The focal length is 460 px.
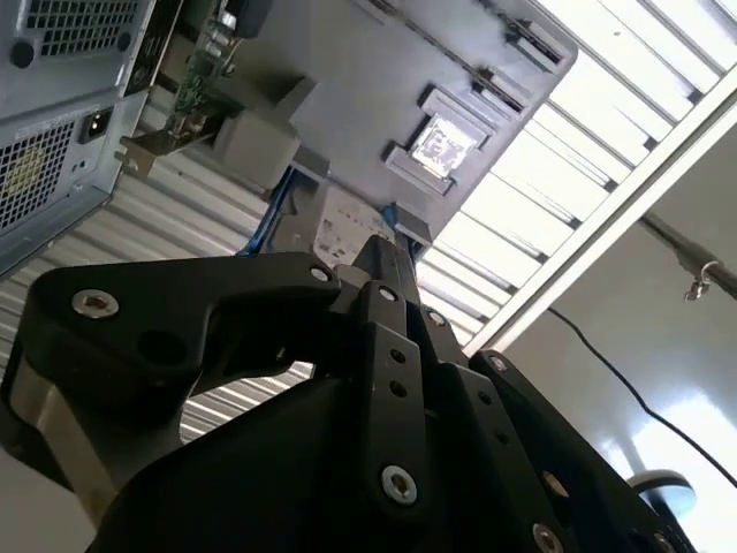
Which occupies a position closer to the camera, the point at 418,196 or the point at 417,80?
the point at 417,80

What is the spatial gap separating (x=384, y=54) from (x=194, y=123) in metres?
0.13

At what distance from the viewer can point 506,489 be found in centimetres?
6.8

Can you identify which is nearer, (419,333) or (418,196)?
(419,333)

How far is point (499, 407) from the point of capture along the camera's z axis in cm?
8.9

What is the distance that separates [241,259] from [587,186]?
13.34 inches

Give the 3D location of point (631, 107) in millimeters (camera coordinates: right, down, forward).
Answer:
(193, -123, 330)

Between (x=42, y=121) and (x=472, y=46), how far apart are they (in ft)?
0.83

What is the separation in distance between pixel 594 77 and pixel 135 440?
0.36 metres

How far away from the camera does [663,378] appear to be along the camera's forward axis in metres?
0.98

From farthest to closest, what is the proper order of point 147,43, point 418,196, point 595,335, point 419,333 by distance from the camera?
point 595,335 > point 418,196 > point 147,43 > point 419,333

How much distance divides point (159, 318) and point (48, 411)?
0.02 metres

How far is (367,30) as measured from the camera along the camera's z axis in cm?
29.8

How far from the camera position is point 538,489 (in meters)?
0.07

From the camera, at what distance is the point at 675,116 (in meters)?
0.33

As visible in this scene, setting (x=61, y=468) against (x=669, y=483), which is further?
(x=669, y=483)

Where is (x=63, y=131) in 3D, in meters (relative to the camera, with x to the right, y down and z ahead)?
(-0.182, -0.086, 0.269)

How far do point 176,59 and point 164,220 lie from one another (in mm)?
129

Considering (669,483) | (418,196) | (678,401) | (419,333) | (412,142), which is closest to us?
(419,333)

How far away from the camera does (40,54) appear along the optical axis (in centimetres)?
18.7

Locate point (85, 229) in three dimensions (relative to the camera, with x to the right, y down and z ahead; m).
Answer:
(-0.241, -0.039, 0.385)

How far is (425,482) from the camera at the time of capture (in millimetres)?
64

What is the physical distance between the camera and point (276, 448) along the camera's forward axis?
6.8 cm
